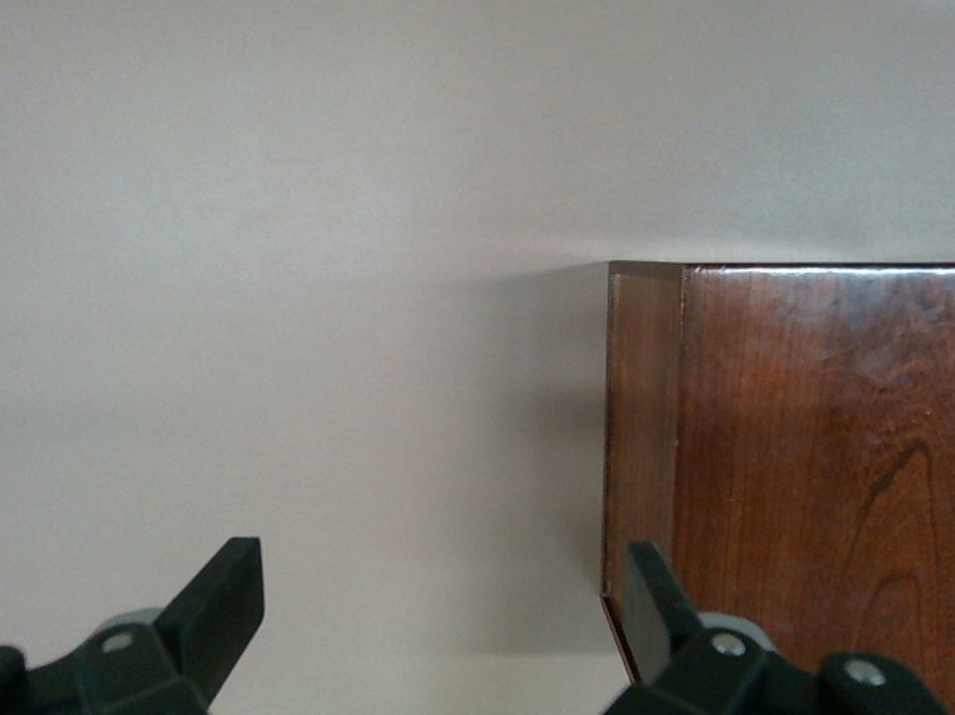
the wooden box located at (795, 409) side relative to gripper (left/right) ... right
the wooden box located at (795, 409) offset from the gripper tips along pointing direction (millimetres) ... 228
